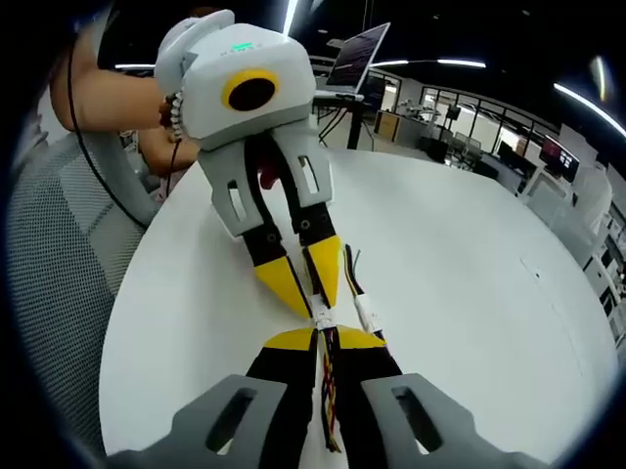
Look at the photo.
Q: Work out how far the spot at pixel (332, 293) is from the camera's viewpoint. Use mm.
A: 136
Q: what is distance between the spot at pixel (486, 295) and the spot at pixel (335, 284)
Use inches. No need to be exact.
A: 8
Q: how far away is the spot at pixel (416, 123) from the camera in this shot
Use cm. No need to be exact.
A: 401
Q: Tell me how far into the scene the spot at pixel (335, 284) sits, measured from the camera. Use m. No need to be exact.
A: 0.14
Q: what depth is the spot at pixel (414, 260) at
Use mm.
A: 213
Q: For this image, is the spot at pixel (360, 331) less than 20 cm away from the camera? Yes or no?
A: yes
